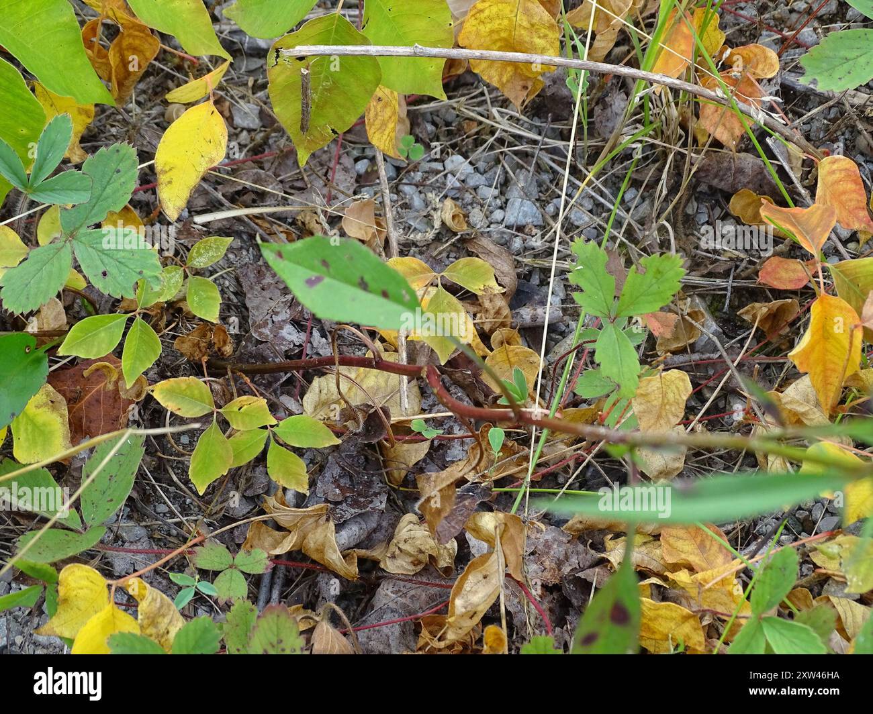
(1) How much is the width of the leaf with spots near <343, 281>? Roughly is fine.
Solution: 3 centimetres
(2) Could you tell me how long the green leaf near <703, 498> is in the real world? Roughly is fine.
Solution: 9 centimetres
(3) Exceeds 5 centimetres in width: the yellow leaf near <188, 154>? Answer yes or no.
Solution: no
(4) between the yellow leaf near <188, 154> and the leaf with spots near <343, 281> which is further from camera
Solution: the yellow leaf
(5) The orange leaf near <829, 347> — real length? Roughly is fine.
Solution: 6 centimetres
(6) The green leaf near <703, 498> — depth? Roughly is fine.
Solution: 27 centimetres
